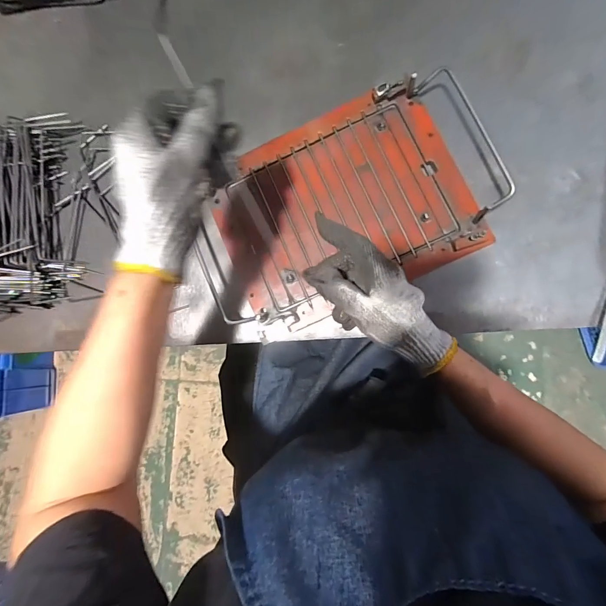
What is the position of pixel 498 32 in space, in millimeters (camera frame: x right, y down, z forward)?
(258, -357, 454)

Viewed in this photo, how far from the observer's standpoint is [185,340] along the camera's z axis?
1.533 feet

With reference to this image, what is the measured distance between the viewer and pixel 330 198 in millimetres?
440

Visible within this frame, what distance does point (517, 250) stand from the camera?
0.417m

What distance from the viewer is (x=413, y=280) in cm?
42.7

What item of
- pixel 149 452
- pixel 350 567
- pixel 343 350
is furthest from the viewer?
pixel 149 452

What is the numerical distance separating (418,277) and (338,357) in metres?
0.201

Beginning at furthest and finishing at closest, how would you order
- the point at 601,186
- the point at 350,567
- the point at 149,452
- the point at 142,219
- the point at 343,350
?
the point at 149,452 > the point at 343,350 > the point at 601,186 > the point at 142,219 > the point at 350,567

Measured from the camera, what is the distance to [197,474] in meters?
1.149

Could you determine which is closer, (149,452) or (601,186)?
(601,186)

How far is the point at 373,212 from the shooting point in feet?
1.407

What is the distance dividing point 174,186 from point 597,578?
344 mm

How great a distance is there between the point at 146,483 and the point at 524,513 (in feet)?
4.119

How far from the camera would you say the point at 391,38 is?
1.536 feet

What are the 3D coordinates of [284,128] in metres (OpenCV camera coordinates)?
(-0.025, -0.230, 0.452)

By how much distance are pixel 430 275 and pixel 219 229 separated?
0.915 ft

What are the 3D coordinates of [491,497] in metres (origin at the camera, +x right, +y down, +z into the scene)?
(0.123, 0.127, 0.225)

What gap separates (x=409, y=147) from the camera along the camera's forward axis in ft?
1.415

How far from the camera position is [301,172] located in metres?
0.447

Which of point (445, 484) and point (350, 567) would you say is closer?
point (350, 567)

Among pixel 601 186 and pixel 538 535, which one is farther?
pixel 601 186

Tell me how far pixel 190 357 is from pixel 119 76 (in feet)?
2.853

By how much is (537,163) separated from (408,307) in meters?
0.284
